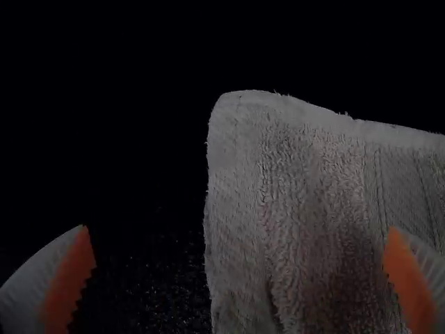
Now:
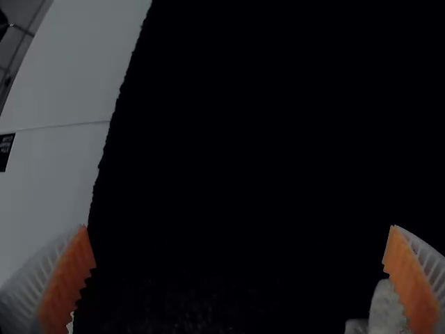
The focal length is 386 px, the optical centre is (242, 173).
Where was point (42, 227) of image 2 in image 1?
out of view
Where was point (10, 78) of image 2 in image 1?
out of view
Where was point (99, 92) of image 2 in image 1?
out of view
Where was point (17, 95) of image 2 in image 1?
out of view
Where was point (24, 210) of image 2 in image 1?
out of view
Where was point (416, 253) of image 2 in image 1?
on the gripper
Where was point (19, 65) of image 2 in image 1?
out of view
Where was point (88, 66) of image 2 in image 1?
out of view
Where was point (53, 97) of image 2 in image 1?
out of view
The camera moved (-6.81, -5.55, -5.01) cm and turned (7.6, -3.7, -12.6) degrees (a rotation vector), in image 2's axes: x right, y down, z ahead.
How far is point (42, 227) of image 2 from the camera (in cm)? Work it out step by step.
In image 1: out of view, so can't triangulate
Depth: about 31.2 cm
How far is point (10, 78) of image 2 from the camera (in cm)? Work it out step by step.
In image 1: out of view, so can't triangulate
Depth: about 153.7 cm
